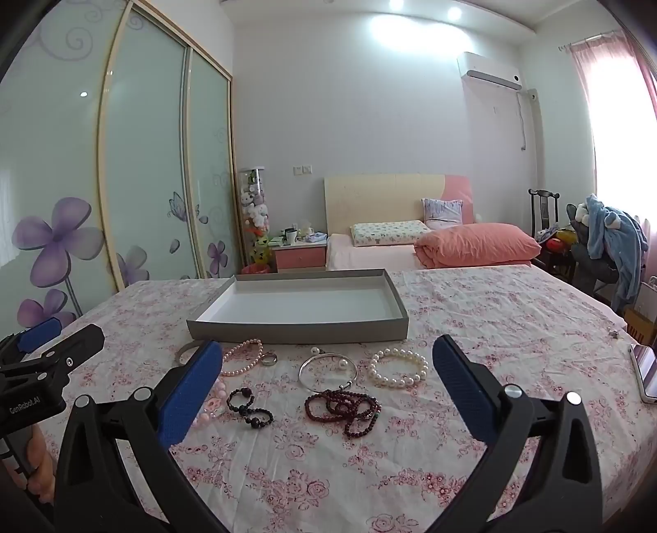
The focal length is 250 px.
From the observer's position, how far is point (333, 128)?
2.16m

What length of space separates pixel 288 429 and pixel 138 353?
28.2 cm

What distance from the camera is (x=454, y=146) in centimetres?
215.5

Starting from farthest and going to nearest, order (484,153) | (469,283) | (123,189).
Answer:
1. (484,153)
2. (123,189)
3. (469,283)

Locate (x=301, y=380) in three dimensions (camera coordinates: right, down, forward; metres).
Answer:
(-0.030, 0.130, 0.267)

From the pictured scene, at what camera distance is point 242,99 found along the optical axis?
2.07 meters

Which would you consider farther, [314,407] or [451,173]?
[451,173]

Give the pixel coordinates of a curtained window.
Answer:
(624, 123)

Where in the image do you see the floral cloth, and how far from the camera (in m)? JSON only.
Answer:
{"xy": [472, 312], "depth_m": 0.373}

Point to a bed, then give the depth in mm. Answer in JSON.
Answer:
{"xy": [409, 249], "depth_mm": 1781}

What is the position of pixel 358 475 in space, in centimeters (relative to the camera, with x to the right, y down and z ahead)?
(2.4, 16.5, 14.8)

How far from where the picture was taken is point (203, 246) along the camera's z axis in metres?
1.72

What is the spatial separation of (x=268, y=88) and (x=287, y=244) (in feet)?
5.32

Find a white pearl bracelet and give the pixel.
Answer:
(397, 367)

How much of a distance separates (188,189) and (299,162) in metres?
1.13

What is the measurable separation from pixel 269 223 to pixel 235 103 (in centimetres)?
134.4

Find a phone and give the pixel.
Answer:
(646,371)

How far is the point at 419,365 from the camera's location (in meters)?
0.27

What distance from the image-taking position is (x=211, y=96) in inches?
65.89

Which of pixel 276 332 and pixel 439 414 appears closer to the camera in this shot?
pixel 439 414

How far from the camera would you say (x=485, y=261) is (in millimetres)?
1151

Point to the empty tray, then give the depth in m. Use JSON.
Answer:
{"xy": [296, 328], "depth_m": 0.325}

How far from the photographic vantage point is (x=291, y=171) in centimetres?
229.7
